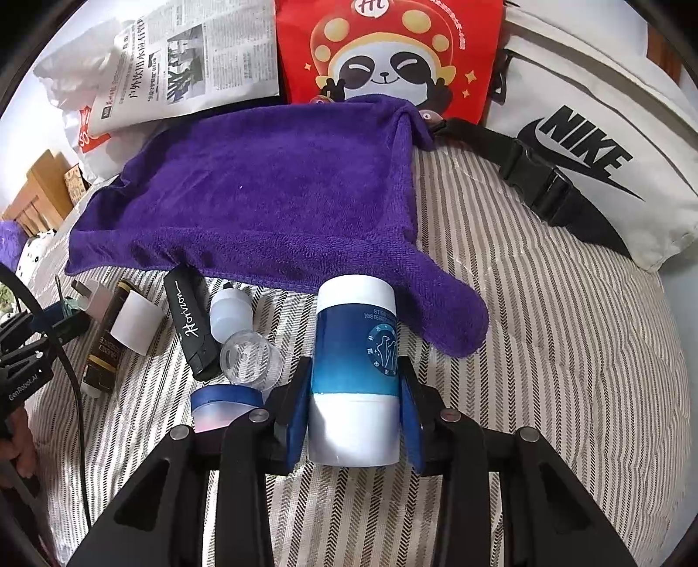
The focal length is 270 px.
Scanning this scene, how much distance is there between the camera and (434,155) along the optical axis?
0.758 ft

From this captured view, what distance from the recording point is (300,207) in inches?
7.16

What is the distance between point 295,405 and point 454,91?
30.7cm

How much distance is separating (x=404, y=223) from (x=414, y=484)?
0.399 ft

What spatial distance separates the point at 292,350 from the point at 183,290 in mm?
79

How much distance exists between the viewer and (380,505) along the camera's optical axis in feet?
0.299

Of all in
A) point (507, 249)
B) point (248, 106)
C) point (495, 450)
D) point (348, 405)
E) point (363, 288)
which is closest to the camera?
point (495, 450)

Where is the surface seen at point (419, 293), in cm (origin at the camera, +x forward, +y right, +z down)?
(11.7, 2.8, -0.1)

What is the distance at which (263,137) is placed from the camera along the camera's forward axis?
25.0 centimetres

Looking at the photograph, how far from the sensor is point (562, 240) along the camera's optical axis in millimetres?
173

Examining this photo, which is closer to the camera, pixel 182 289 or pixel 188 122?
pixel 182 289

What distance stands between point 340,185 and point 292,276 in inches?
3.83

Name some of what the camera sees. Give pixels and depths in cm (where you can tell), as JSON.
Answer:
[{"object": "purple towel", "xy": [262, 196], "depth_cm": 19.2}, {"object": "small clear bottle", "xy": [239, 336]}, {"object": "blue-and-white bottle", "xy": [356, 371], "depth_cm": 9.1}, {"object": "white Nike waist pack", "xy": [602, 144]}]

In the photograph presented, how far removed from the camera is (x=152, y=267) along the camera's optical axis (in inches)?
6.26

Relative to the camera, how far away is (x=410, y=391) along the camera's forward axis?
0.291 feet

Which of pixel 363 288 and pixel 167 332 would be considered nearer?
pixel 363 288

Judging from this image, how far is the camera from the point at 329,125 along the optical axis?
0.781 feet

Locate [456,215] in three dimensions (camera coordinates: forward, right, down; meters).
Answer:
(0.184, 0.076, -0.060)
